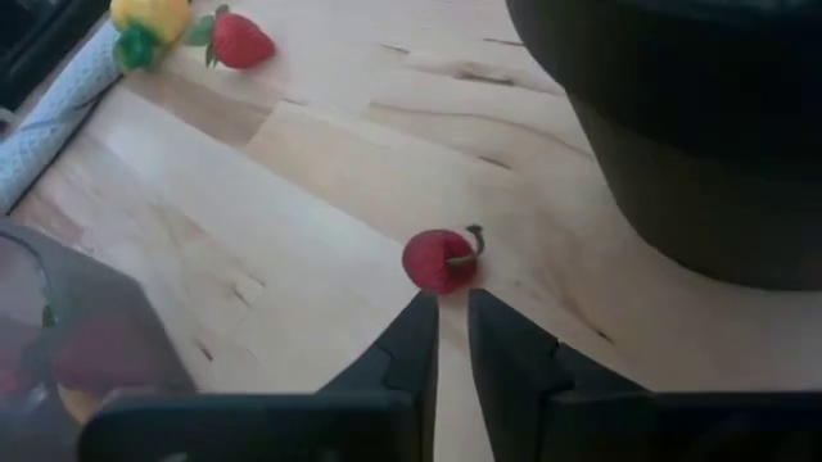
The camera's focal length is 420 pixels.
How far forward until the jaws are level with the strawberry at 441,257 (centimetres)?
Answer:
2.7 centimetres.
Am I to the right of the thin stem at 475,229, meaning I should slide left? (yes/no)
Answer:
No.
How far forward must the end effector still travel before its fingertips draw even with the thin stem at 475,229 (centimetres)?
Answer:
4.3 centimetres.
